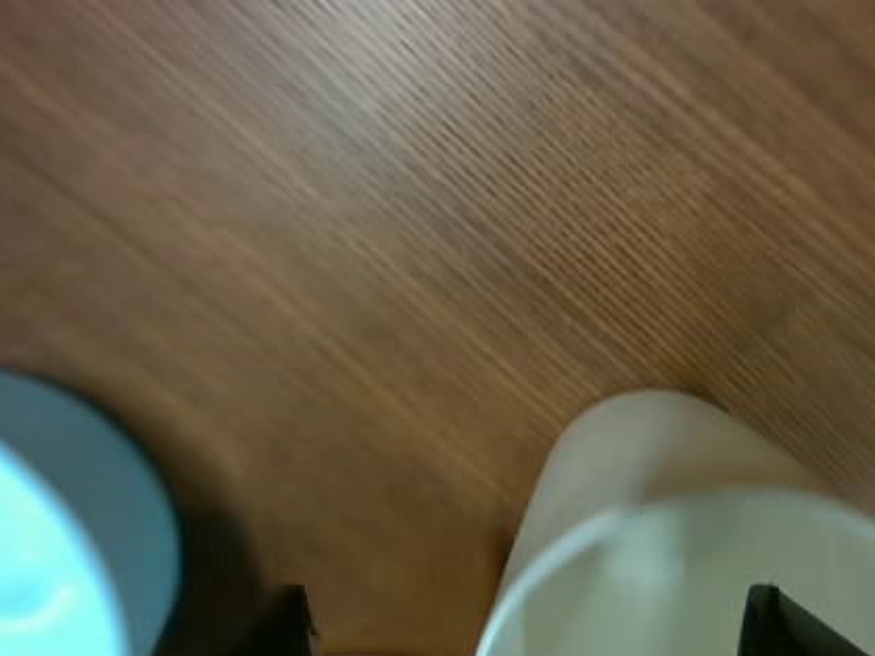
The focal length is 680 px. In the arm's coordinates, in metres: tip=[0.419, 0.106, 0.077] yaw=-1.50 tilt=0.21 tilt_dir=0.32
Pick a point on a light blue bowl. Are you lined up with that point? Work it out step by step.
Light blue bowl: at (19, 544)
Spot straight below the gripper: (526, 603)
Gap right in the image ~ -0.154 m
Gap up in the image ~ -0.042 m (as if seen from straight overhead; perspective puts the point's pixel above the landing spot)
Image right, in the arm's axes = (cos(yaw), sin(yaw)) = (cos(-1.50), sin(-1.50)) = (0.071, -0.997)
Image up, in the arm's axes = (-sin(yaw), cos(yaw)) = (0.997, 0.071)
Move = gap right * image right + gap up * image up = -0.154 * (0.071, -0.997) + (-0.042) * (0.997, 0.071) = (-0.053, 0.151) m
Target = tip + move = (0.419, 0.106) + (-0.053, 0.151) = (0.366, 0.257) m
Distance to move = sqrt((-0.053)**2 + 0.151**2) = 0.160 m
Lined up (within 0.02 m)? 0.160 >= 0.02, so no
